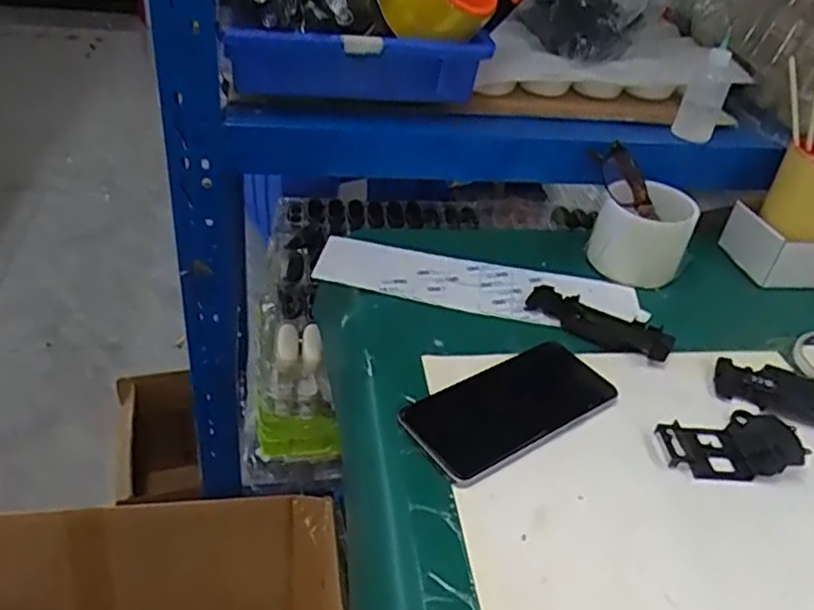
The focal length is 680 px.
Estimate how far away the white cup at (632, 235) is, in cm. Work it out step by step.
Edges: (660, 182), (620, 284)
Actual size across the view ≈ 10.4 cm
Size in the image = √((660 − 620)² + (284 − 182)²) = 110 px
Depth = focal length × actual size ÷ size in the image = 680 × 10.4 ÷ 110 = 64.3 cm
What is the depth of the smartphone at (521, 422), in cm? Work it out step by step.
Edges: (427, 454), (594, 369)
Actual size across the view ≈ 13.6 cm
Size in the image = √((594 − 427)² + (454 − 369)²) = 187 px
Depth = focal length × actual size ÷ size in the image = 680 × 13.6 ÷ 187 = 49.5 cm
